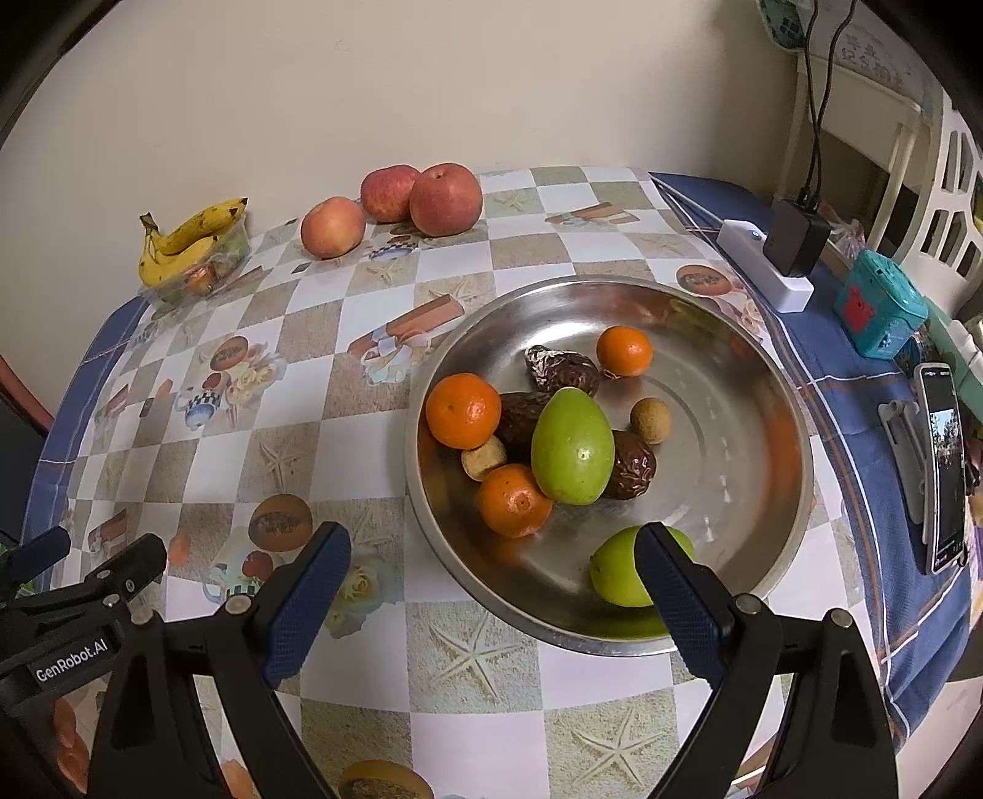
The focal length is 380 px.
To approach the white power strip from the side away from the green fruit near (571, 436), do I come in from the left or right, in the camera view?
Right
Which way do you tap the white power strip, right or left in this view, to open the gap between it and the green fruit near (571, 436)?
Right
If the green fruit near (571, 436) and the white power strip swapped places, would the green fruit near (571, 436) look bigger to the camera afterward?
No
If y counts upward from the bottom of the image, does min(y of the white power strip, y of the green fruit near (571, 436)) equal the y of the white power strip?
No
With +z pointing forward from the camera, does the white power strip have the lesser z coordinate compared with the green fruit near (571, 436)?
No
